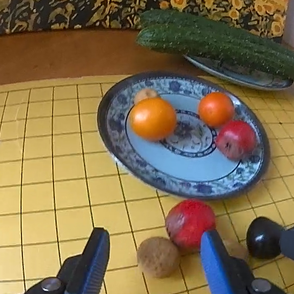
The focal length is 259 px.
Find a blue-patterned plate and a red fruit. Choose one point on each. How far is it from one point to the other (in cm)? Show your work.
Blue-patterned plate: pixel (185, 181), depth: about 18.8 cm
Red fruit: pixel (235, 138), depth: about 19.1 cm
Difference in the image plane: about 5.1 cm
Depth difference = 19.1 - 18.8 = 0.3 cm
Total distance = sqrt(difference in the image plane^2 + depth difference^2) = sqrt(5.1^2 + 0.3^2) = 5.1 cm
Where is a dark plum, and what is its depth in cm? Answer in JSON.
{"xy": [263, 238], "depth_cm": 15.0}
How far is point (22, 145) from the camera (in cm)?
18.5
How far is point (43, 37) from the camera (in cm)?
30.4
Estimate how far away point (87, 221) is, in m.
0.160
